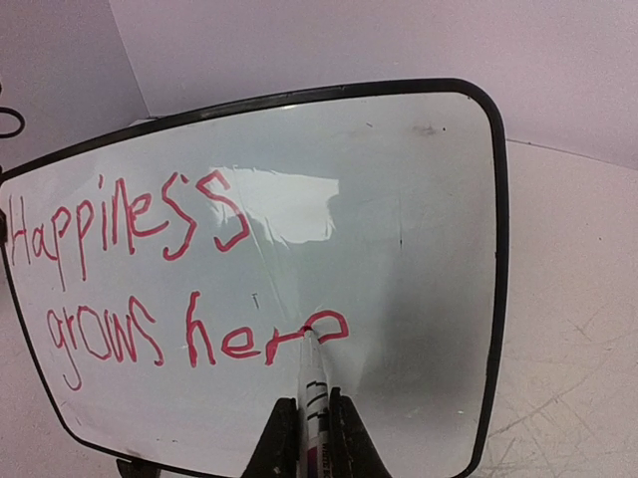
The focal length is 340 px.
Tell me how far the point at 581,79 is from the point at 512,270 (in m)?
0.33

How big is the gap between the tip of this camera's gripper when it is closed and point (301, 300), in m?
0.06

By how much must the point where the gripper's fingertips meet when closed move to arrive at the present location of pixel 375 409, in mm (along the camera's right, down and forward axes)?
(28, 30, 54)

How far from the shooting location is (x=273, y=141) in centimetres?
13.1

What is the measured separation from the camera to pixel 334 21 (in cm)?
45.9

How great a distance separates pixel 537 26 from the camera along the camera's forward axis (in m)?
0.33

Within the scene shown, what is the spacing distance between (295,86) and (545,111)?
1.388 ft

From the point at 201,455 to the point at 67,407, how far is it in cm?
11.7

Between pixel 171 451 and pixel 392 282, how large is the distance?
173mm

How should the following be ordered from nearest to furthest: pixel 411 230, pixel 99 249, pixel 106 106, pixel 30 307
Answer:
pixel 411 230 < pixel 99 249 < pixel 30 307 < pixel 106 106

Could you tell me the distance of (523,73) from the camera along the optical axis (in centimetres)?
39.0

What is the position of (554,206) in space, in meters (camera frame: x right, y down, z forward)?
(0.287, -0.039, 0.336)

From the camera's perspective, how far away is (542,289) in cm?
26.6

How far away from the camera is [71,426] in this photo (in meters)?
0.20

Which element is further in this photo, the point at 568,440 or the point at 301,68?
the point at 301,68

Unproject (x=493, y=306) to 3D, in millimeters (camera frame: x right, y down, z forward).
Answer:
(77, 28, 130)

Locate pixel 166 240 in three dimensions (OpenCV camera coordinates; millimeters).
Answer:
(-66, 0, 146)

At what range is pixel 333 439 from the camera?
0.228 feet

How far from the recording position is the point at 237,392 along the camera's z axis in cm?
15.7

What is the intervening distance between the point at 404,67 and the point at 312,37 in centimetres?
15.6

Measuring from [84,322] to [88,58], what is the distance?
70.4cm

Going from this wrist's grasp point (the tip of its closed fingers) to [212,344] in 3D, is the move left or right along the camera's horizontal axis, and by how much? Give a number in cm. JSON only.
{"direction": "left", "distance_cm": 4.9}

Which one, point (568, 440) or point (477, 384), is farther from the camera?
point (568, 440)

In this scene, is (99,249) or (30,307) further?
(30,307)

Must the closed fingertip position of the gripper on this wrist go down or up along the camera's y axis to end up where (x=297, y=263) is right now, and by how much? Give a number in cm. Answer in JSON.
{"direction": "up", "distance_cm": 4.2}

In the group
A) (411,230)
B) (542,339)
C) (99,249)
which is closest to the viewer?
(411,230)

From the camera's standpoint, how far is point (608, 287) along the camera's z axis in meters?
0.25
